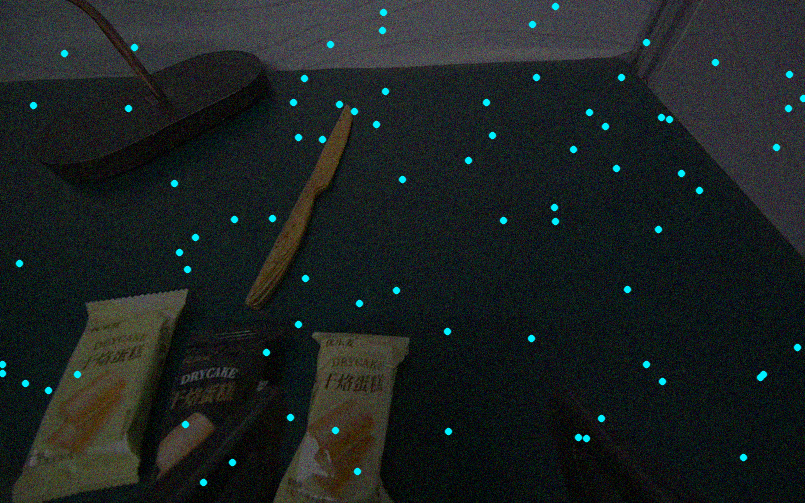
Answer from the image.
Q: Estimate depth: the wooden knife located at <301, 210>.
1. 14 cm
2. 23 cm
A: 2
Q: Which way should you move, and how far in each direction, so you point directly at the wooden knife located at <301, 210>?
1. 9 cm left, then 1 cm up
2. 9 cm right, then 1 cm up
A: 1
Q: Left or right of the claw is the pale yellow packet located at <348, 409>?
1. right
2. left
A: 2
